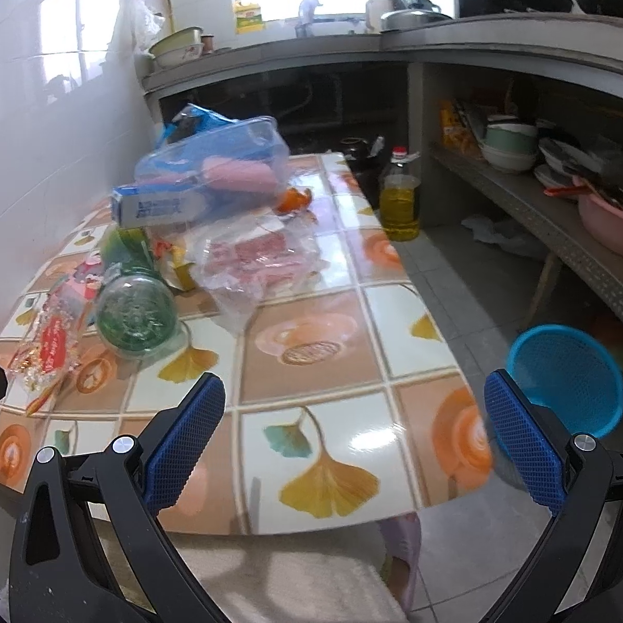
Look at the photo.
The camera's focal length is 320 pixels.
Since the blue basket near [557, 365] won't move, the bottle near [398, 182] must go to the right in the image to meet it.
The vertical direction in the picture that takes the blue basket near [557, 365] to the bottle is up.
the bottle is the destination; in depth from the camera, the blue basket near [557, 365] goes farther
